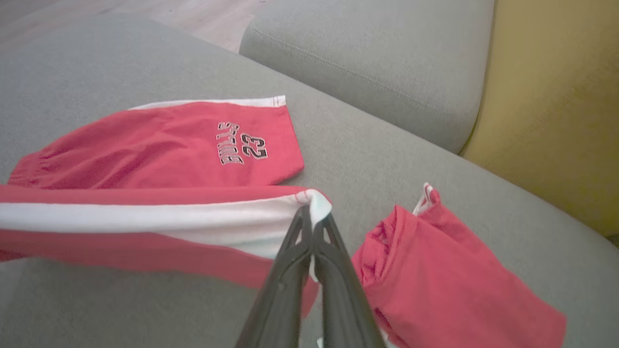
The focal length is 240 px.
- the yellow upholstered panel at (562, 120) camera depth: 0.35 meters
- more distant of the spot at pixel (139, 325) / the spot at pixel (115, 163): The spot at pixel (115, 163)
- depth of the spot at pixel (235, 321): 0.21 meters
- distance from the spot at pixel (235, 321) to the yellow upholstered panel at (562, 120): 0.51 meters
- farther one between the spot at pixel (456, 236) and the spot at pixel (325, 66): The spot at pixel (325, 66)
- measured depth of the spot at pixel (240, 285): 0.23 meters
- the spot at pixel (555, 282) z-depth: 0.28 meters
- point-to-point distance the spot at pixel (555, 282)–the spot at pixel (456, 236): 0.17 meters
